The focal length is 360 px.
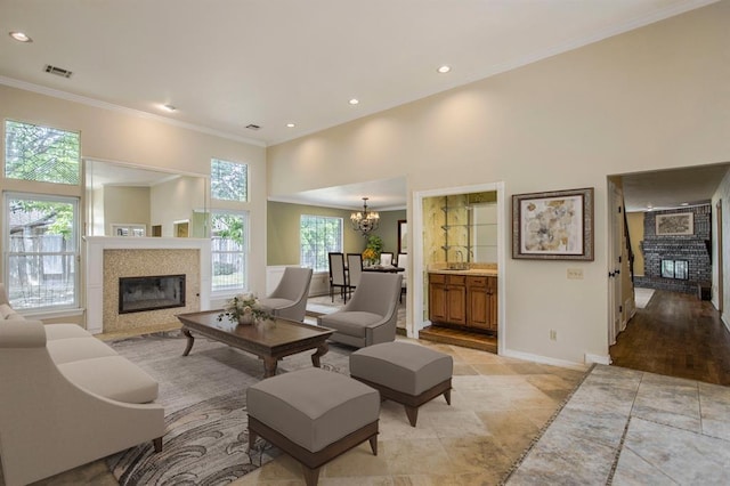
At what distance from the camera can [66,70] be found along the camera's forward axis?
4684 mm

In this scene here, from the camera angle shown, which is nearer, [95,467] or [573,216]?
[95,467]

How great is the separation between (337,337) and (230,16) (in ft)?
12.1

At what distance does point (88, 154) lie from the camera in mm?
5578

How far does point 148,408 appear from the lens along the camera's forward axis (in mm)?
2248

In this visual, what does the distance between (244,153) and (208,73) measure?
2.91 m

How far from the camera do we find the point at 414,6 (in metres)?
3.42

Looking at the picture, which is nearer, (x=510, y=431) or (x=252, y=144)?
(x=510, y=431)

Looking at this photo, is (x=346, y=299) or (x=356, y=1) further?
(x=346, y=299)

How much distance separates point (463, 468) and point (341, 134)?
5.56 meters

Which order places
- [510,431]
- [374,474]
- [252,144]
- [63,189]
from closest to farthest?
[374,474] → [510,431] → [63,189] → [252,144]

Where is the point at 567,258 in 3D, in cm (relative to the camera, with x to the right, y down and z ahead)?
(229, 17, 408)

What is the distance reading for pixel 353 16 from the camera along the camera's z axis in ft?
11.8

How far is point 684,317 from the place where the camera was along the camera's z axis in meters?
6.47

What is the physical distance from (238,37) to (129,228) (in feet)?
12.4

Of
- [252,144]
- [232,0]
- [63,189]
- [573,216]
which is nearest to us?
[232,0]

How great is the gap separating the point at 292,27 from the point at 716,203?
28.3ft

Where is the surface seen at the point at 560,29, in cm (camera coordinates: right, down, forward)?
(207, -226, 382)

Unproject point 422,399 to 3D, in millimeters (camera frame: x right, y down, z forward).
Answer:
(441, 1201, 2764)

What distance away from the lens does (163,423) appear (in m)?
2.34

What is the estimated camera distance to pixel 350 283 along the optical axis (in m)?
8.41

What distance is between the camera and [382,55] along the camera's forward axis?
432 cm

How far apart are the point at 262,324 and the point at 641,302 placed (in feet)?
28.2
